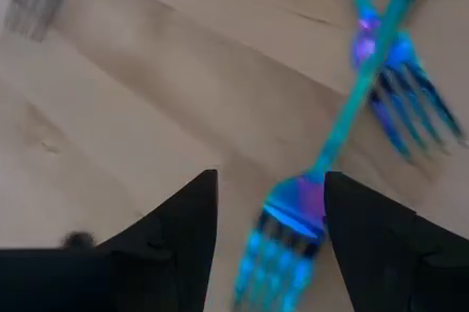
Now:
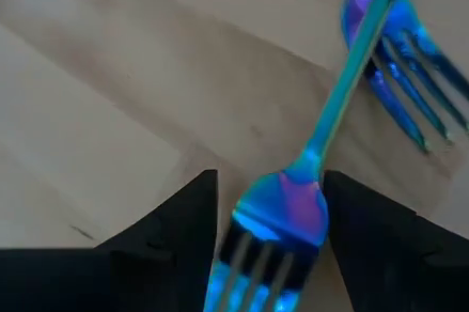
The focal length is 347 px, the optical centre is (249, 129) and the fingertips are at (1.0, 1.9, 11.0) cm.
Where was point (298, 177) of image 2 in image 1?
[315, 178]
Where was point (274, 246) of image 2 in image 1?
[294, 231]
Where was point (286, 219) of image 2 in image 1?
[304, 212]
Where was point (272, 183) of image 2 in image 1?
[294, 182]
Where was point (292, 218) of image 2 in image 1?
[308, 211]
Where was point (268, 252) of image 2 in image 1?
[288, 232]
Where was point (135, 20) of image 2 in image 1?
[186, 50]
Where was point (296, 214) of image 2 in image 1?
[311, 208]
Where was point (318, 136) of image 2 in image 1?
[331, 145]
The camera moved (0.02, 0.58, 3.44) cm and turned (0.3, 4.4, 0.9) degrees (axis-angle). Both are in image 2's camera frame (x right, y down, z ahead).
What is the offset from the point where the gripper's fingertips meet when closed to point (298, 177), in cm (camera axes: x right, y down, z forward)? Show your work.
Same point in image 1: (315, 178)
Lens distortion: small
Corrected for the turn = (315, 178) rotated by (-0.3, -4.4, -0.9) degrees = (289, 178)
Parallax in x = 289 - 298 = -9 px, too small to triangulate
Estimated depth: about 9.9 cm
Right of the camera = (x - centre x) * depth / focal length = (298 - 249) * 9.9 / 347 = 1.4 cm
Down from the camera = (y - centre y) * depth / focal length = (177 - 129) * 9.9 / 347 = 1.4 cm
From the fingertips = (right, down, depth) - fingertips = (1.4, 1.4, 9.9) - (1.0, 1.9, 11.0) = (0.4, -0.5, -1.1) cm
Would closing now pinch that exact spot? yes
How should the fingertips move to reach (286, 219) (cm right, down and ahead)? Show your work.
Same point in image 1: (304, 212)
Lens distortion: small
Corrected for the turn = (304, 212) rotated by (-0.3, -4.4, -0.9) degrees = (278, 212)
Parallax in x = 278 - 286 = -8 px, too small to triangulate
Estimated depth: about 9.2 cm
Right of the camera = (x - centre x) * depth / focal length = (286 - 249) * 9.2 / 347 = 1.0 cm
Down from the camera = (y - centre y) * depth / focal length = (219 - 129) * 9.2 / 347 = 2.4 cm
From the fingertips = (right, down, depth) - fingertips = (1.0, 2.4, 9.2) - (1.0, 1.9, 11.0) = (0.0, 0.5, -1.8) cm
Would closing now pinch that exact spot? yes
